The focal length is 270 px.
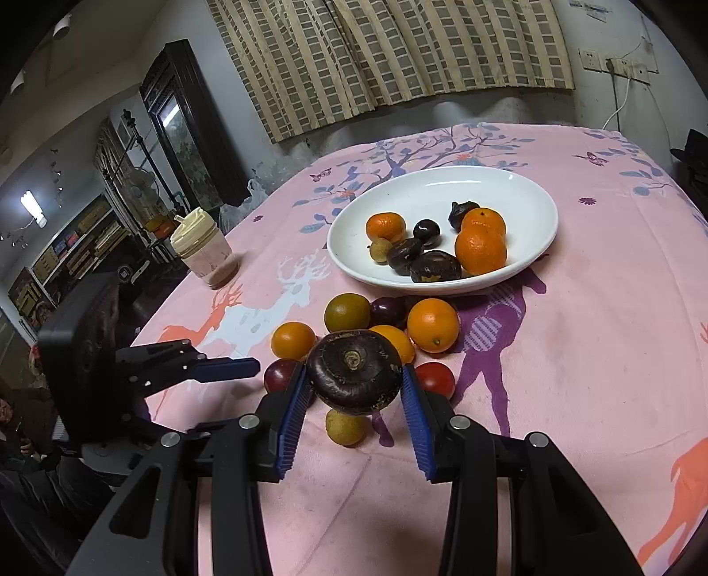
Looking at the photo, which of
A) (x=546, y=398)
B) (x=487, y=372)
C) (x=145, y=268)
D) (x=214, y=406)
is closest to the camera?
(x=546, y=398)

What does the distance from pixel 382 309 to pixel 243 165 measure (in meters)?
1.75

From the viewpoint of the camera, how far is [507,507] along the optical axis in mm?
98

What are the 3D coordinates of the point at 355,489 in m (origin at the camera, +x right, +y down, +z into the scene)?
(0.000, 0.114, 0.138)

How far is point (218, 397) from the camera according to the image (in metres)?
0.23

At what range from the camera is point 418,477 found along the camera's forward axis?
0.13 meters

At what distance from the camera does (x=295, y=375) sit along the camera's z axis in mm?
108

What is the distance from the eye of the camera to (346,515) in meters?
0.12

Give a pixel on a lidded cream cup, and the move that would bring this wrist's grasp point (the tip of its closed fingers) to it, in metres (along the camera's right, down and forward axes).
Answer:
[202, 252], offset (-0.236, -0.111, 0.234)

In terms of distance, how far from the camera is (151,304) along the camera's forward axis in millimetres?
2555

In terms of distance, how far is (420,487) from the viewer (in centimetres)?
12.7

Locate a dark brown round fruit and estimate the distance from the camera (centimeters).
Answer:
[354, 377], 11.0 centimeters

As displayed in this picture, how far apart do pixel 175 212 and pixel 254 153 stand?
106.8 centimetres

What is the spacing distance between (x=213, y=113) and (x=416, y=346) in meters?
1.78

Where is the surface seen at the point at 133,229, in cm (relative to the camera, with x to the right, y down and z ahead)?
(-304.1, -98.5, 270.3)

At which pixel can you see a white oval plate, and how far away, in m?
(442,181), 0.347 m

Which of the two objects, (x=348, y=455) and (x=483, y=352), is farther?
(x=483, y=352)

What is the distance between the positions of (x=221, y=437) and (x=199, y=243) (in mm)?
372

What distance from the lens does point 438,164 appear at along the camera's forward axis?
0.44m

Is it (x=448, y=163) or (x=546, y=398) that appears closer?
(x=546, y=398)
